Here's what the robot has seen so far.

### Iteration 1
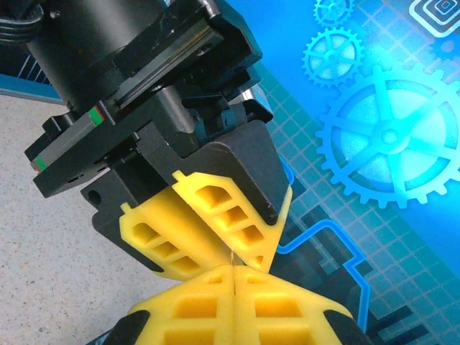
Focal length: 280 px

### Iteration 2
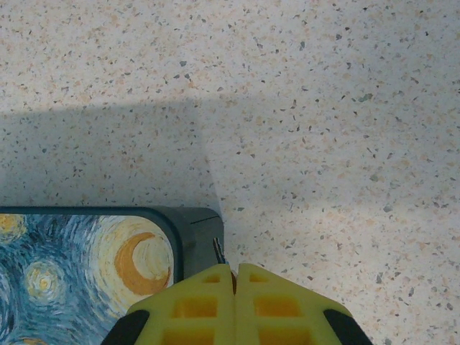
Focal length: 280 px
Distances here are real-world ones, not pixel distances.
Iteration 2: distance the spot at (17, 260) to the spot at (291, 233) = 12.2 centimeters
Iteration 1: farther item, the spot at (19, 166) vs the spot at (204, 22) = the spot at (19, 166)
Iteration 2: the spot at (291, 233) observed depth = 15.5 centimeters
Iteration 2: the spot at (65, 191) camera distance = 18.2 centimeters
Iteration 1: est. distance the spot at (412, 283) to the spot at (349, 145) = 30.8 centimeters
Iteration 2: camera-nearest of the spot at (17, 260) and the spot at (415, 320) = the spot at (17, 260)
